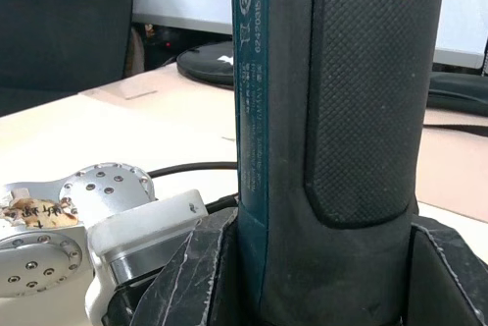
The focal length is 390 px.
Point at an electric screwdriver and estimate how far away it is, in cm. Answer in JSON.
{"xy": [337, 20], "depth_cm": 5.8}
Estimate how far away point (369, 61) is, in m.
0.061
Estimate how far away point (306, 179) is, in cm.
6.5
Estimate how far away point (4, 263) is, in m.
0.187
